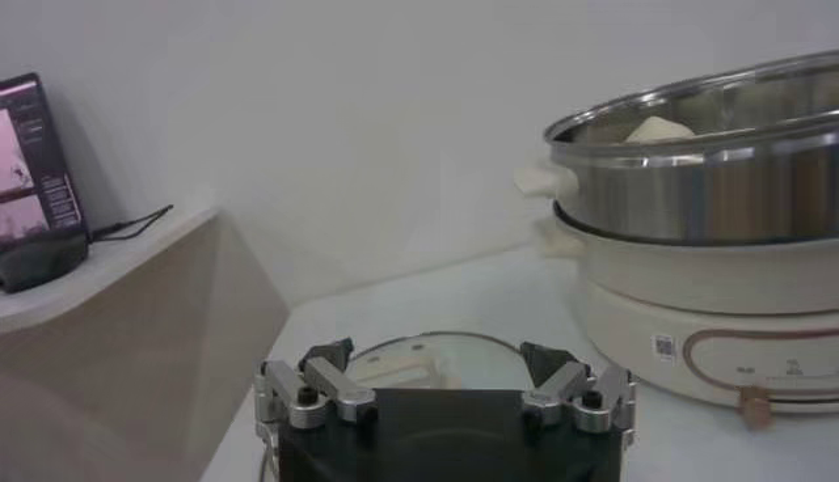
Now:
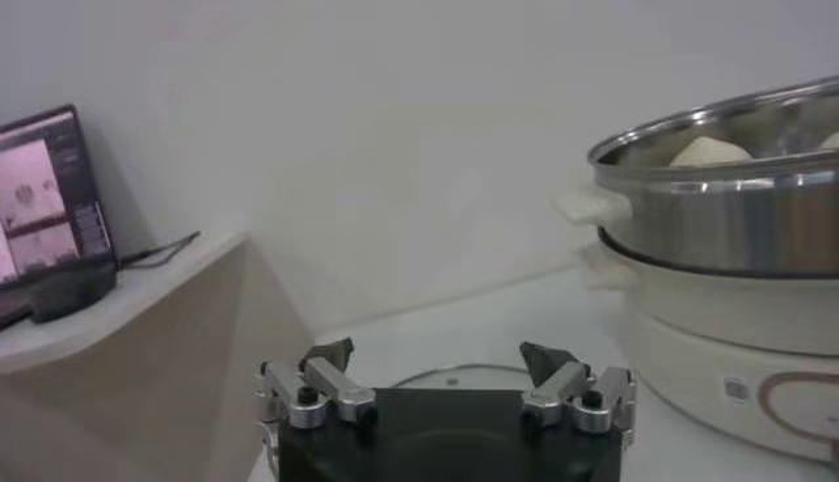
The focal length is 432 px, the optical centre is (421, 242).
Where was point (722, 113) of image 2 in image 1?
[671, 95]
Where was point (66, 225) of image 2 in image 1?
[34, 197]
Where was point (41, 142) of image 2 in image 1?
[4, 111]
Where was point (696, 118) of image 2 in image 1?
[646, 100]
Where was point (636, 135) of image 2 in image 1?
[592, 115]
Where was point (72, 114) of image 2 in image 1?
[36, 84]
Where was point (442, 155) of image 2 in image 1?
[413, 131]
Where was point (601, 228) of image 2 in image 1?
[555, 201]
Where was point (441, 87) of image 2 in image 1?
[412, 63]
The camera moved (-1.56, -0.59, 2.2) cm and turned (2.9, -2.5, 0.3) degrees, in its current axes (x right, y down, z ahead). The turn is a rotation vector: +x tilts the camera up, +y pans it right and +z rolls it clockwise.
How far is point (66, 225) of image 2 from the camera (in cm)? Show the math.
Same point in image 1: (34, 197)
Lens distortion: small
With the camera's turn undone = (34, 197) rotated by (-2.9, 2.5, -0.3) degrees = (68, 222)
Shift in y = 222 − 225 = -3 px, too small to triangulate
Depth ≈ 65.0 cm
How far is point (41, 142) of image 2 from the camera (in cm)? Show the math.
Same point in image 1: (4, 111)
Lens distortion: small
With the camera's turn undone = (4, 111) rotated by (-2.9, 2.5, -0.3) degrees = (44, 141)
Shift in x = 44 − 41 = 3 px, too small to triangulate
Depth ≈ 64.5 cm
